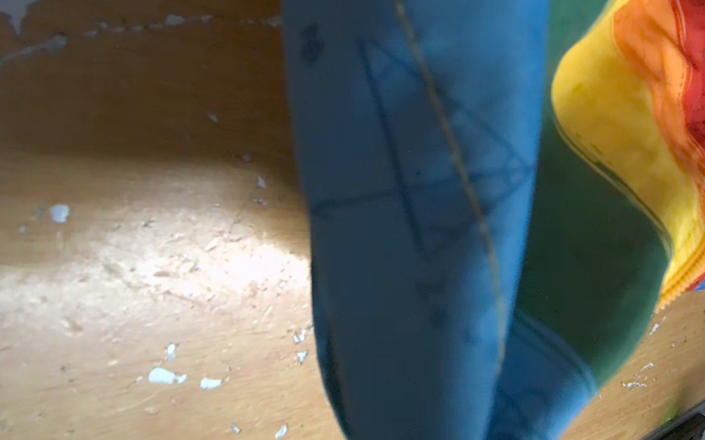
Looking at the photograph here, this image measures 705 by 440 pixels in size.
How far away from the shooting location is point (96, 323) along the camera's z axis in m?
0.136

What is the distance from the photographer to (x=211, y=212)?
13.9cm

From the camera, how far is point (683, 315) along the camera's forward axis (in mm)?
380

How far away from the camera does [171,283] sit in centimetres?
14.2

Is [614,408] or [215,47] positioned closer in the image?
[215,47]

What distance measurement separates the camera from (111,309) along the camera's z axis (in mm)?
137

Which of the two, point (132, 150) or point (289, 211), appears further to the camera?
point (289, 211)

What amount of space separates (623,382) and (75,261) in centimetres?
38.7

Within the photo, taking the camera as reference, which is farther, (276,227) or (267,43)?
(276,227)

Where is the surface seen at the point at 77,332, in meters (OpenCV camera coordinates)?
(-0.072, 0.027, 0.135)

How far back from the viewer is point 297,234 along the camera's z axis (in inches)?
6.13

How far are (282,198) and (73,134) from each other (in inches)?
2.23

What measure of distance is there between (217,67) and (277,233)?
0.172ft

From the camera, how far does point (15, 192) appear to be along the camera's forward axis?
0.116 m

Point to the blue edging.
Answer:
(412, 107)

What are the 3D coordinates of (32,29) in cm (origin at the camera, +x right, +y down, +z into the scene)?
(-6.9, -4.0, 10.5)

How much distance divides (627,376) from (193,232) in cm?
36.5

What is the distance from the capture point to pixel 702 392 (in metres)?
0.495
